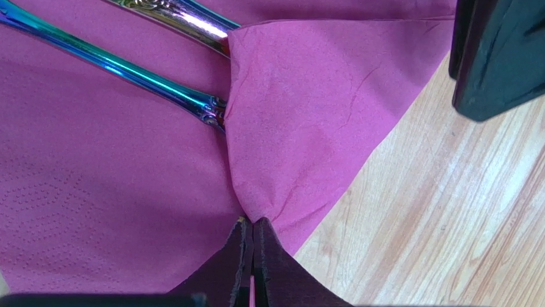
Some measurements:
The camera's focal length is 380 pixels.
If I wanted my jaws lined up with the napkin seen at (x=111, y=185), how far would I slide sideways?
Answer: Probably 0.050 m left.
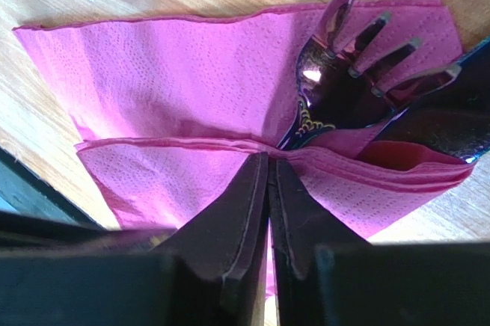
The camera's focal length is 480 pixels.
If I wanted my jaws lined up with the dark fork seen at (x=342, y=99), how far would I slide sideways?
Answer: Probably 0.017 m right.
